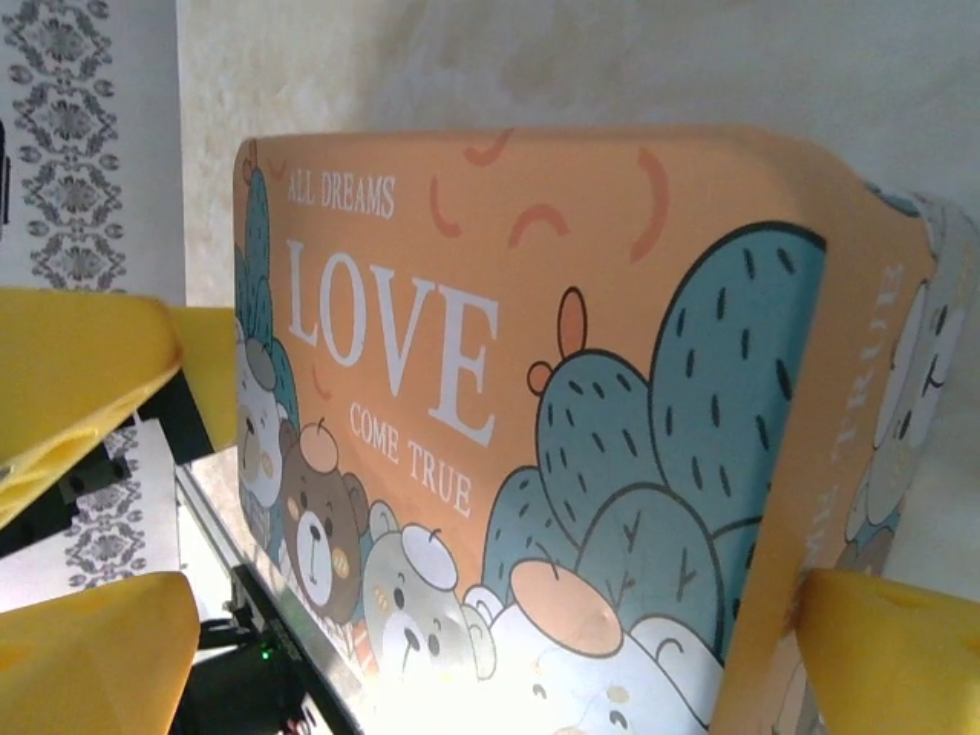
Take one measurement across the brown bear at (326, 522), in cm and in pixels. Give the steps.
Physical span ≈ 5.2 cm
Opposite edges: (320, 421), (333, 620)
Apparent span = √((333 - 320)² + (620 - 421)²) = 199 px
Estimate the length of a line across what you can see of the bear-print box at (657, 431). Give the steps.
Physical span ≈ 17.7 cm
Opposite edges: (239, 431), (925, 431)
Apparent span = 925 - 239 = 686 px
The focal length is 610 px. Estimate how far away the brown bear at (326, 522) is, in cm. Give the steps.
Distance from the camera = focal length · physical span / apparent span = 610 · 5.2 / 199 = 15.9 cm
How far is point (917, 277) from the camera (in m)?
0.08
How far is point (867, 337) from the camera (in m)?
0.07
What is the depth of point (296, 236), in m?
0.14
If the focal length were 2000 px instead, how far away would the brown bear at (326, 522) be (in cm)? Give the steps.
Distance from the camera = focal length · physical span / apparent span = 2000 · 5.2 / 199 = 52.3 cm
